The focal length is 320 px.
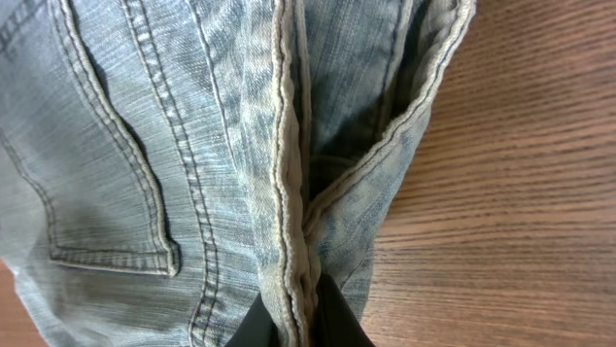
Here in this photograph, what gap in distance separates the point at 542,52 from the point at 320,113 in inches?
2.80

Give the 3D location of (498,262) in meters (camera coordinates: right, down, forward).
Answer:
(0.074, 0.034, 0.121)

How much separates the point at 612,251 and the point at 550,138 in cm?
4.4

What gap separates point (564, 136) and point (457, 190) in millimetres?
36

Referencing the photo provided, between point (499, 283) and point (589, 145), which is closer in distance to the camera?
point (589, 145)

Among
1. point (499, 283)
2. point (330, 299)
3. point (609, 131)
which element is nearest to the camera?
point (330, 299)

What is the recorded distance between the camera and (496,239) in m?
0.119

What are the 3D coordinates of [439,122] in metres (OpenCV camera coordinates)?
(0.047, -0.018, 0.113)

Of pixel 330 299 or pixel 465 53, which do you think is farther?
pixel 465 53

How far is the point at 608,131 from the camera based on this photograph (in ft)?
0.312

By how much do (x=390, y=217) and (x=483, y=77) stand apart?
6.3 cm

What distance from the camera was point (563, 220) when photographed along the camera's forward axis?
107mm

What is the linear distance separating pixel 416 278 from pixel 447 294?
14 millimetres

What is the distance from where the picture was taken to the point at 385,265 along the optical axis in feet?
0.464

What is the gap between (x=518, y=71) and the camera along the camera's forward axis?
0.099m

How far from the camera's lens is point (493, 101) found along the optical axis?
0.343 ft

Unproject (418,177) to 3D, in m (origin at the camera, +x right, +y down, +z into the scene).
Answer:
(0.043, 0.002, 0.123)

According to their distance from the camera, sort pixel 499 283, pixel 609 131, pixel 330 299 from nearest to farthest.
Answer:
pixel 330 299 < pixel 609 131 < pixel 499 283

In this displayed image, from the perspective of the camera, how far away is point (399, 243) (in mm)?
135

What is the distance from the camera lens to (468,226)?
0.398 ft

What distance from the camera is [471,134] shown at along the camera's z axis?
11.0cm

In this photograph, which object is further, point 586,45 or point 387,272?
point 387,272
